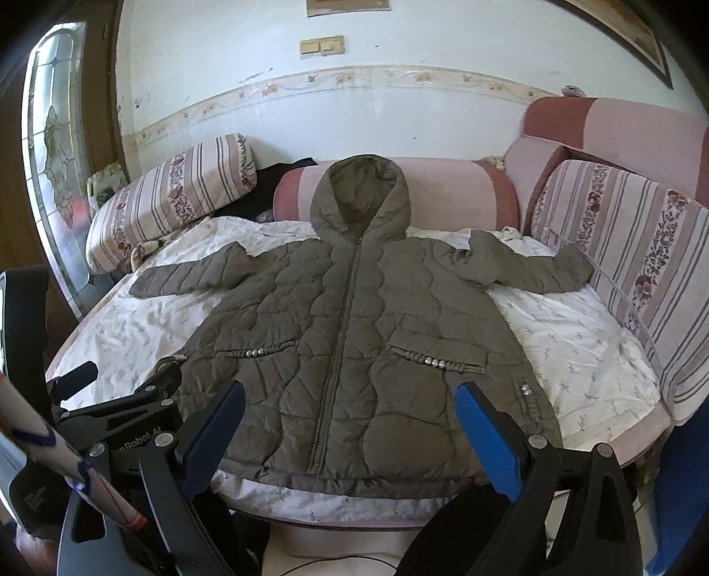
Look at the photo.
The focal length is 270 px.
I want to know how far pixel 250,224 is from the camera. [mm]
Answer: 811 millimetres.
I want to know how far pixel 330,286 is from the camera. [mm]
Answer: 524 millimetres.
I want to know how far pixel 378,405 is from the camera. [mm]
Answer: 293 millimetres.
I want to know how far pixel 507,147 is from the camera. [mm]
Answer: 848 millimetres.
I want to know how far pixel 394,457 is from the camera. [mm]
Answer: 238 millimetres.
